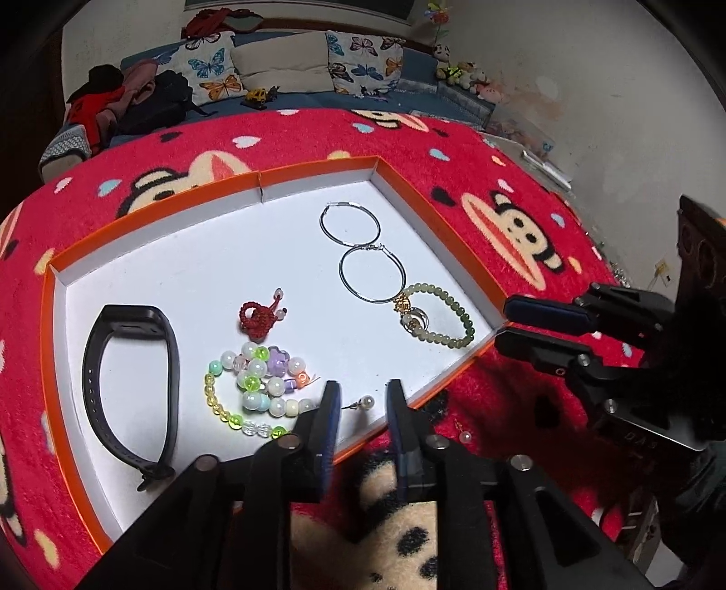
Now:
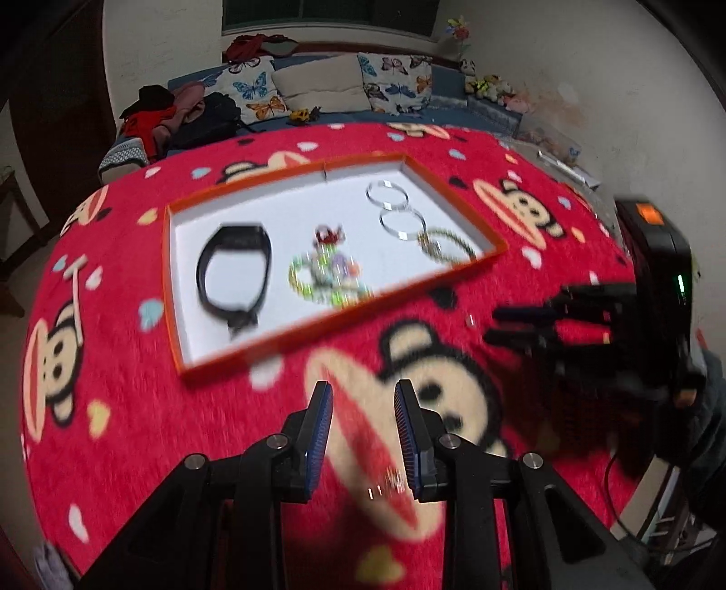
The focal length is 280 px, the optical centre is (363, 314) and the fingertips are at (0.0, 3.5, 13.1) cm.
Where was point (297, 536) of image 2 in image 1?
out of view
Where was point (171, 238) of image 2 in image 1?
[56, 309]
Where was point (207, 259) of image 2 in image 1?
[97, 354]
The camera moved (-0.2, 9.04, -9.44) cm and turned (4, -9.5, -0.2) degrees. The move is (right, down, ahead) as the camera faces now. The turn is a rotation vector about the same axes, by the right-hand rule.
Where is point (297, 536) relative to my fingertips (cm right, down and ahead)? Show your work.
In image 1: out of view, so can't triangulate
Estimated depth ≈ 14.0 cm
Right of the camera ≈ -4.4 cm
Down from the camera ≈ 14.9 cm
From the fingertips = (right, down, depth) - fingertips = (-4.4, 14.9, 14.0) - (0.0, 3.5, 13.1) = (-4.4, 11.4, 0.9) cm
Would closing now pinch that exact spot? no
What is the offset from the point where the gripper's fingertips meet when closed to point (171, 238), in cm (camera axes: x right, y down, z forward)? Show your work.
In image 1: (56, 309)
Lens distortion: too large to triangulate
Estimated depth ≈ 24.2 cm
Right of the camera ≈ -20.7 cm
Down from the camera ≈ -8.2 cm
From the fingertips = (right, down, depth) - fingertips = (-20.7, -8.2, 24.2) - (0.0, 3.5, 13.1) = (-20.7, -11.7, 11.1) cm
Would closing now pinch that exact spot? no
